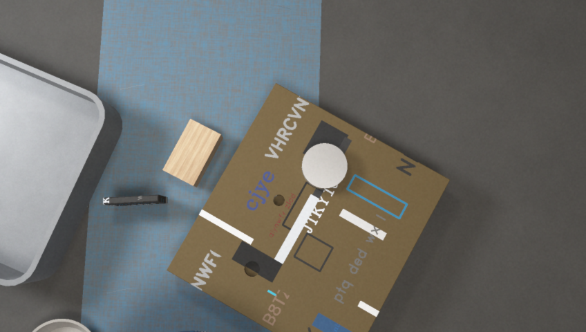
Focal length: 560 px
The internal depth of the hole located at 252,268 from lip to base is 0.008 m.
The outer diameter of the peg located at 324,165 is 0.041 m.
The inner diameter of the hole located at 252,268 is 0.014 m.
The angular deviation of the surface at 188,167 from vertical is 90°.
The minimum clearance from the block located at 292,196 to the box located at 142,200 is 0.039 m.
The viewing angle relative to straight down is 7°.
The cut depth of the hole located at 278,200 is 0.010 m.
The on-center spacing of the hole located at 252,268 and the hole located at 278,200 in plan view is 0.067 m.
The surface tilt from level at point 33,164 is 0°.
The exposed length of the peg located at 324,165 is 0.013 m.
